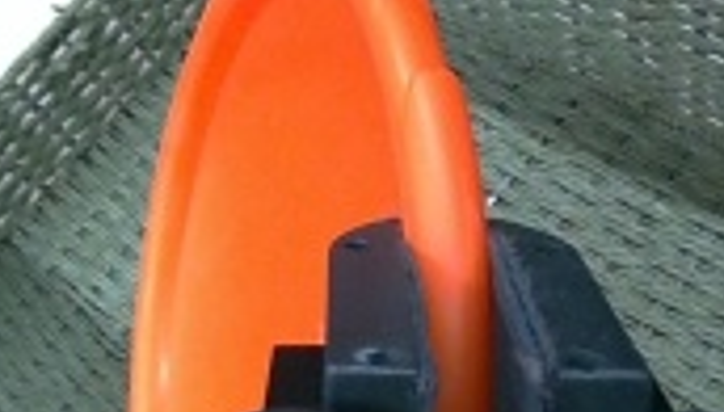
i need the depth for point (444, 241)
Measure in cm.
9.1 centimetres
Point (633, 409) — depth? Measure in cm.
7.3 centimetres
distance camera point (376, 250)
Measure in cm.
9.5 centimetres
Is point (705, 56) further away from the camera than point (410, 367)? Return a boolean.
True
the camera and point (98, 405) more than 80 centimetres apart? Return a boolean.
False
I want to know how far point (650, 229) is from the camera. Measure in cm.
33.8 centimetres
